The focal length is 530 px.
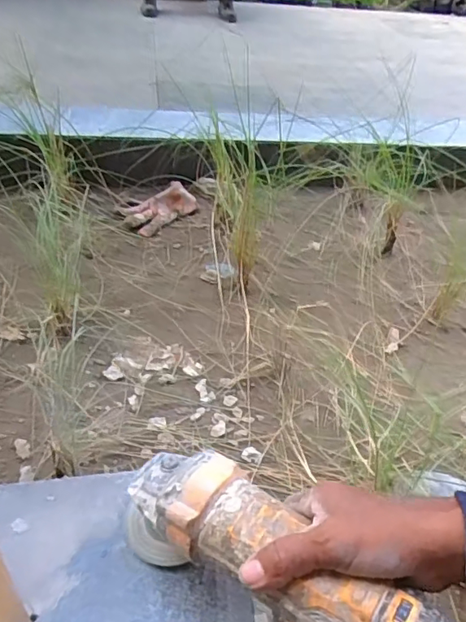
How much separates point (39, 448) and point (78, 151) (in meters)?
0.599

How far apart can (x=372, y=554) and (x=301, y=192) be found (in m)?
0.898

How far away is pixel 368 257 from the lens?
1.014 m

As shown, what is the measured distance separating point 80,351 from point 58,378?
0.055 m

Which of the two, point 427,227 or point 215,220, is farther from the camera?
point 427,227

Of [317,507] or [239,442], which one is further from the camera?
[239,442]

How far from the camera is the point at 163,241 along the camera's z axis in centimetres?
101.1

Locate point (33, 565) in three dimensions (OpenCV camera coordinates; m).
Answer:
(-0.166, 0.212, 0.434)

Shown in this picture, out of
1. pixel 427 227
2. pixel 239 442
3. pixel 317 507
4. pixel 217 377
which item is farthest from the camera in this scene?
pixel 427 227

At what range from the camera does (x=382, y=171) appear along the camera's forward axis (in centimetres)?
108.4

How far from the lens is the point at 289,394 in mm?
744

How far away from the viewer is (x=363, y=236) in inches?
41.88

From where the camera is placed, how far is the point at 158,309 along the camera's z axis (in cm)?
85.2

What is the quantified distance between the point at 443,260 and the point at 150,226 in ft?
1.923

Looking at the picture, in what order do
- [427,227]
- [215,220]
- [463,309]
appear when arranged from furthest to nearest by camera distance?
[427,227], [215,220], [463,309]

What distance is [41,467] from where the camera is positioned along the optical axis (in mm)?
616

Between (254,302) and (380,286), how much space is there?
236 millimetres

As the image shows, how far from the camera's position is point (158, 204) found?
1072 mm

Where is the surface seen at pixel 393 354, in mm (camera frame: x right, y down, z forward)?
(248, 67, 813)

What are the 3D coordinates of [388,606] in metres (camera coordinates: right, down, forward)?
(0.093, 0.177, 0.309)

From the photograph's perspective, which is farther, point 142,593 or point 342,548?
point 142,593

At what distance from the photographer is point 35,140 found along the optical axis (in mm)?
995

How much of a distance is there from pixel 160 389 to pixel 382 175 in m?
0.670
